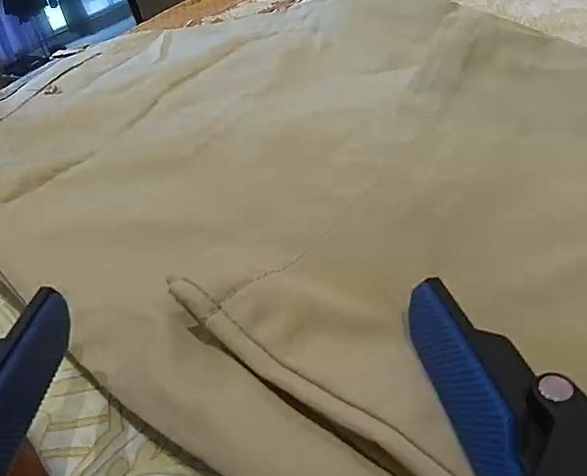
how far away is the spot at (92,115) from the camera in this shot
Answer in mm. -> Approx. 269mm
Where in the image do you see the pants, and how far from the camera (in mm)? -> (442,163), 168mm
